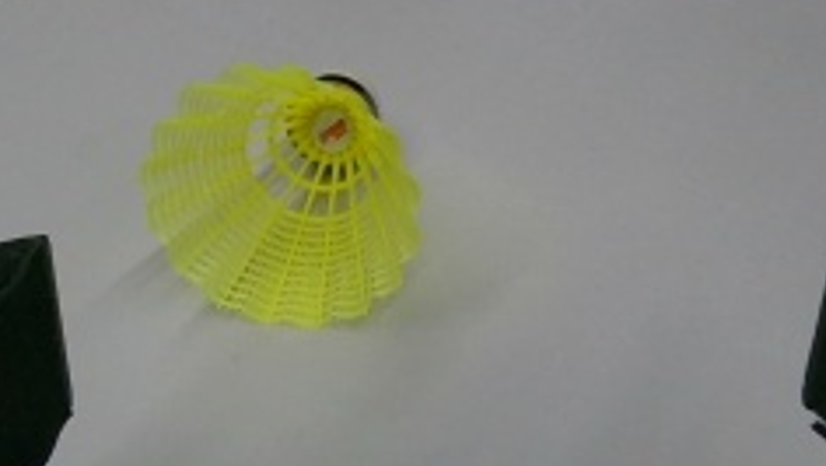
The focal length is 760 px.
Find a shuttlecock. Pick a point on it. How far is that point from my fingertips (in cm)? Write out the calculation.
Where the fingertips would meet: at (452, 272), depth ≈ 11.2 cm
Shuttlecock: at (267, 229), depth ≈ 20.2 cm
Forward = object depth - fingertip depth = 20.2 - 11.2 = 9.0 cm
Right of the fingertips ≈ -4.1 cm
Down from the fingertips ≈ -1.0 cm
Straight-line distance = √(forward² + right² + down²) = √(9.0² + (-4.1)² + (-1.0)²) = 9.9 cm
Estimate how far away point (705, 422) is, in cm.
16.1
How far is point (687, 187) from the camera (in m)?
0.214
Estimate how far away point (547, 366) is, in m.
0.174
